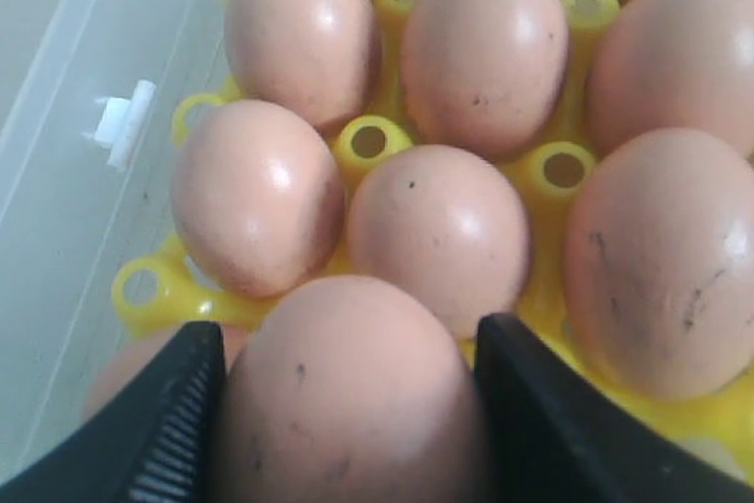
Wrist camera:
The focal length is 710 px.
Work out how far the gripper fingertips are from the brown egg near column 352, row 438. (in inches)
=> 1.2
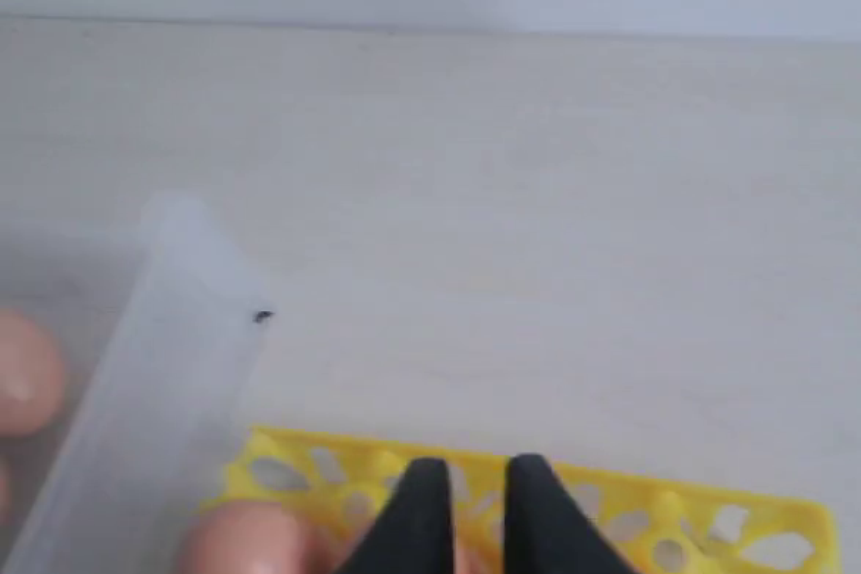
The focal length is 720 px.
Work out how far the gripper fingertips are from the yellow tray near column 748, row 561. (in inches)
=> 5.4
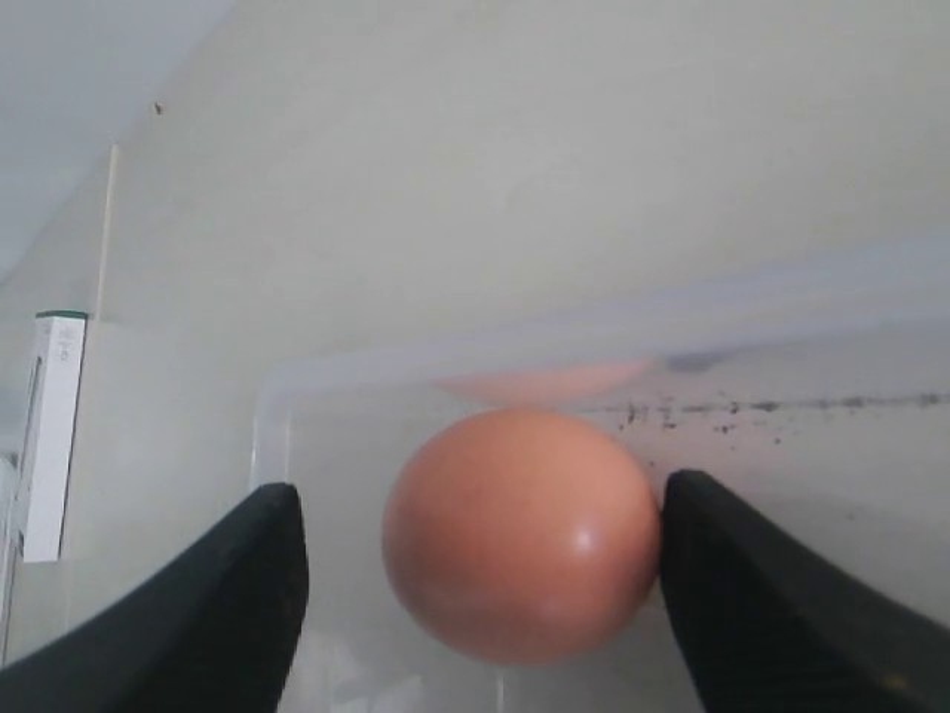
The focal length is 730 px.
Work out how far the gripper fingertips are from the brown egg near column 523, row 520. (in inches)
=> 0.7
